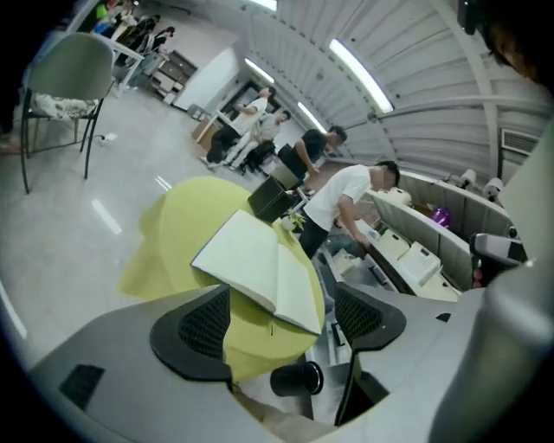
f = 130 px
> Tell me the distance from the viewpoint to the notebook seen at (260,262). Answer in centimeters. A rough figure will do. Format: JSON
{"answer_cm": 22}
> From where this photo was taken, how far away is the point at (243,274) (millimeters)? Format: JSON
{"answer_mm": 174}
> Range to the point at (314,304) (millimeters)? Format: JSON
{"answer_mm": 311}
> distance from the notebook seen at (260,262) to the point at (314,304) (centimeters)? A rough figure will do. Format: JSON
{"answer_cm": 21}
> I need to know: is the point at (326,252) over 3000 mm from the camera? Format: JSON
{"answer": false}
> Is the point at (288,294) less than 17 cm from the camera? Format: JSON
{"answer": false}
